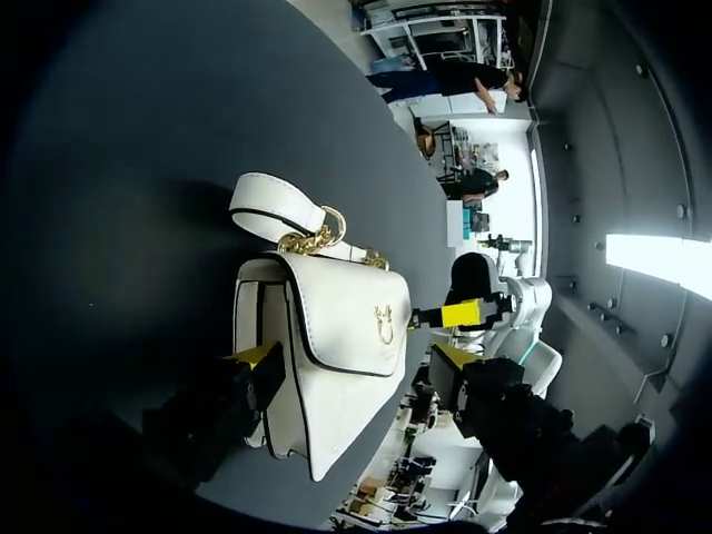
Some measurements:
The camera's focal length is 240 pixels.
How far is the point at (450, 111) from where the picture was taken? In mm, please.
Around 3989 mm.
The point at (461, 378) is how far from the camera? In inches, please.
Somewhere near 2.8 in.
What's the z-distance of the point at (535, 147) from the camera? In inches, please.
Roughly 151.5 in.
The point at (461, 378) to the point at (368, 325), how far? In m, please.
roughly 0.098 m
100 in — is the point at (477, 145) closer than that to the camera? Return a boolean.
False
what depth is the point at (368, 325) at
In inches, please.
6.5 in.
